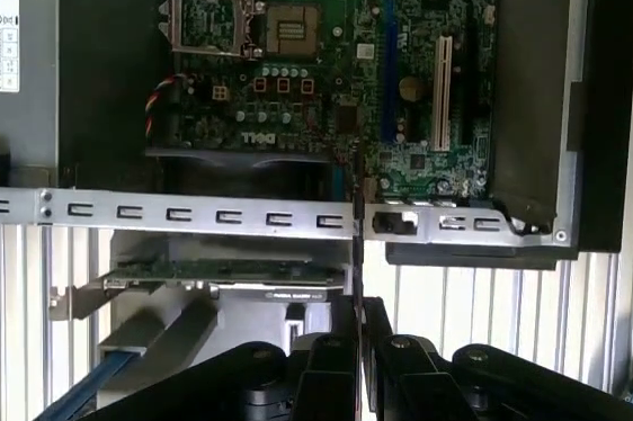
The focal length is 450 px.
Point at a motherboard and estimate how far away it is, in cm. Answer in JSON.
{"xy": [337, 29], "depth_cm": 34.1}
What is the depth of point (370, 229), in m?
0.195
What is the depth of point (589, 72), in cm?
19.5
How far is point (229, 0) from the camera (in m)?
0.343
